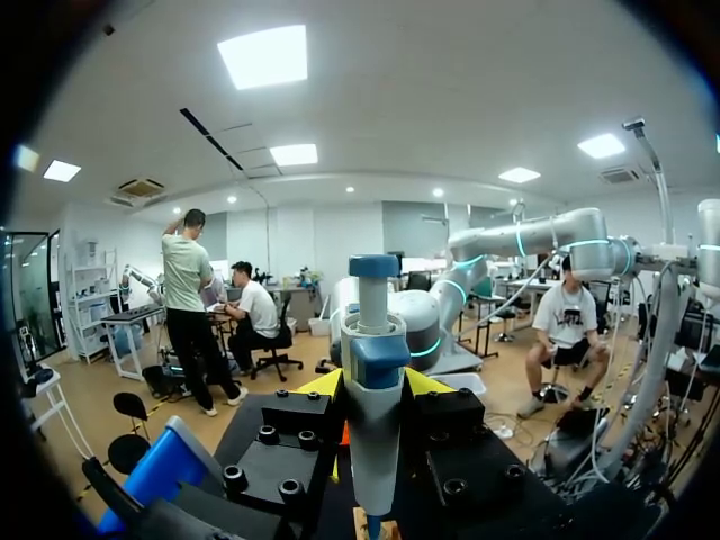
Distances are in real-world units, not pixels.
The spot at (498,350) and the spot at (167,264) are 11.9 ft apart.
The spot at (334,197) and the spot at (259,110) are 10.7 ft apart.
The spot at (452,161) and the spot at (264,336) are 11.4 ft apart.
